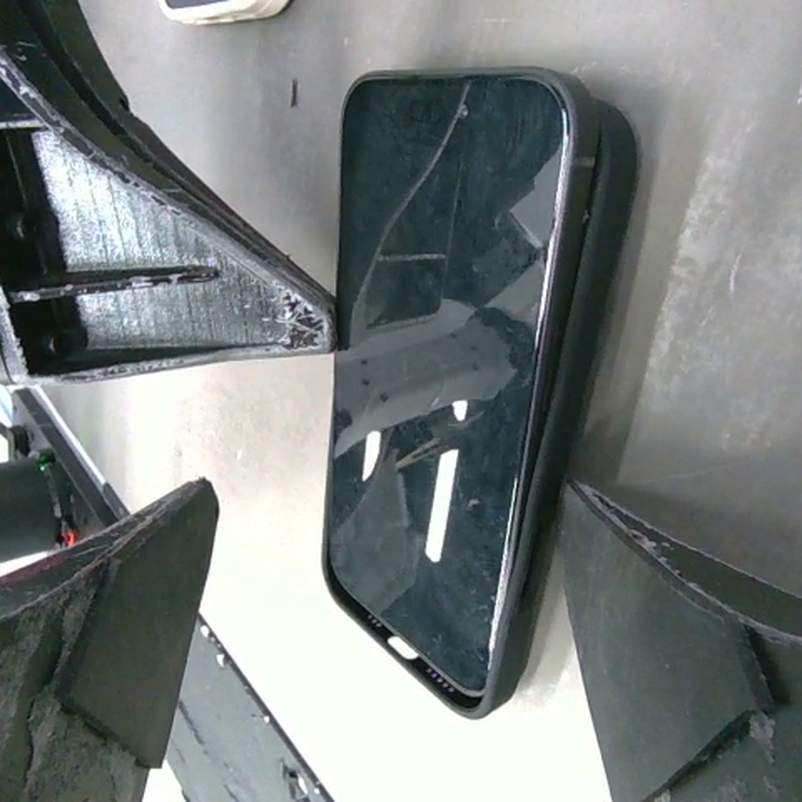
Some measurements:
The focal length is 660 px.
[request] Are the gripper fingertips closer than 92 mm to the phone at pixel column 473, row 284? Reply YES or NO.
[reply] YES.
